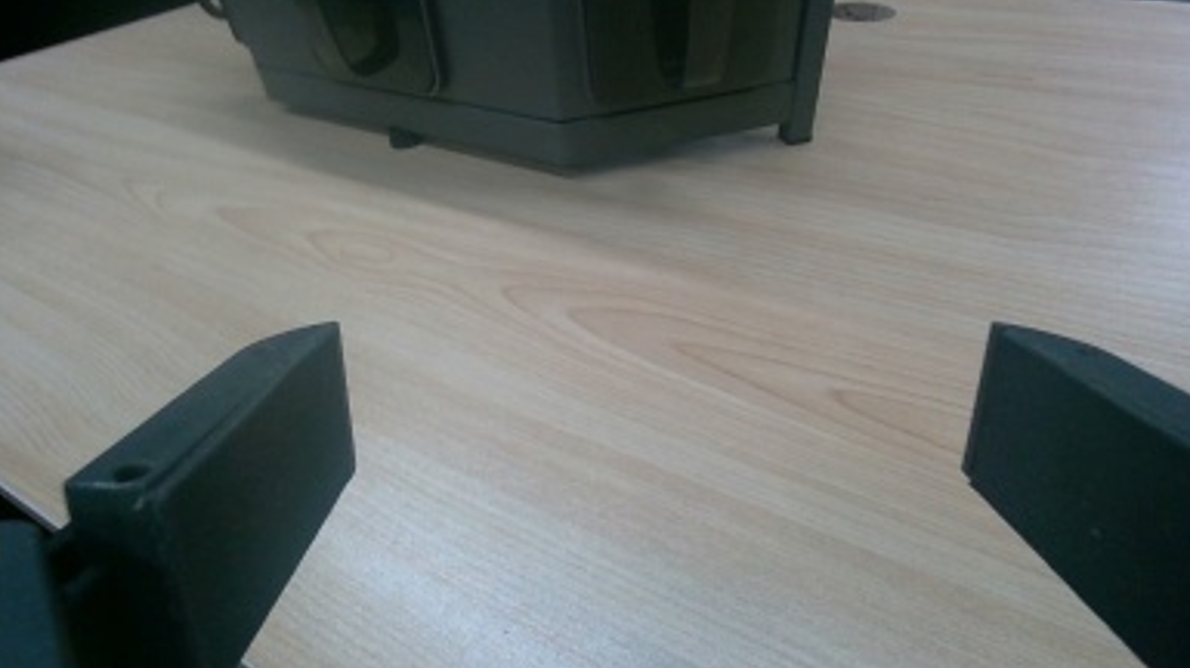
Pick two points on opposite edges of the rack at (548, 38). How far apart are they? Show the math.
Real size ≈ 28.6 cm
Edge pixels: (248, 49), (823, 49)
Size in the image = 823 − 248 = 575 px
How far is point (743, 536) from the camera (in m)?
0.156
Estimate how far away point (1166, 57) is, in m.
0.380
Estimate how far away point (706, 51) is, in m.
0.246
